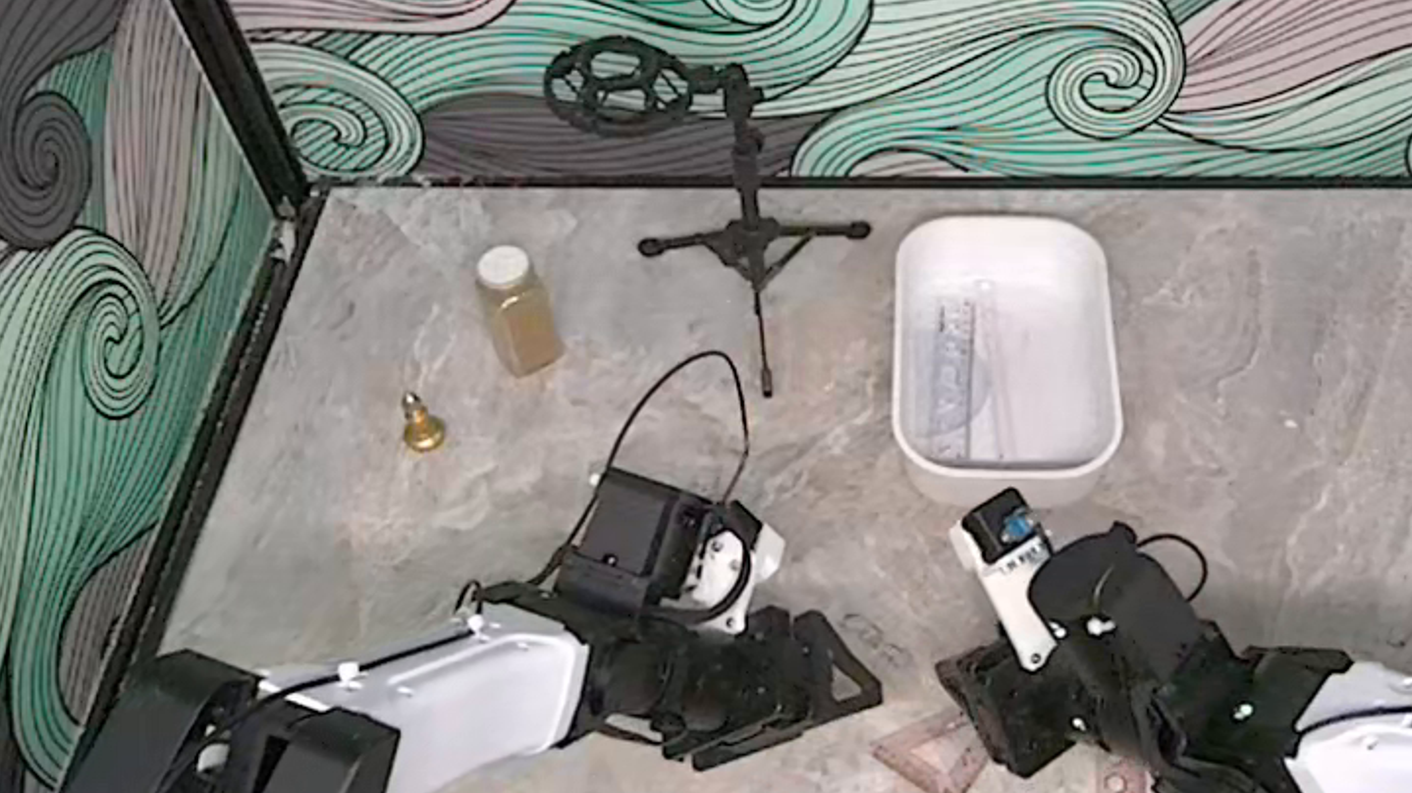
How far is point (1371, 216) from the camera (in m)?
1.225
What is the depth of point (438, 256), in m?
1.193
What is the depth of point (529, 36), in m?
1.151
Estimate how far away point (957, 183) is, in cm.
125.0
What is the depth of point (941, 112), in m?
1.214
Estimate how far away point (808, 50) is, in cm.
117.7
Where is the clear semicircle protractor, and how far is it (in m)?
(957, 370), 1.107 m
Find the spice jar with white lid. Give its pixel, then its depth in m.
(527, 340), 1.087 m
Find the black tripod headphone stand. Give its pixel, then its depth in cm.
(627, 87), 97.3 cm
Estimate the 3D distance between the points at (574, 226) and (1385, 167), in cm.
71.3
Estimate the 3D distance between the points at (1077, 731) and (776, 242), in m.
0.495
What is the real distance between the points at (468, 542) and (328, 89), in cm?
43.6
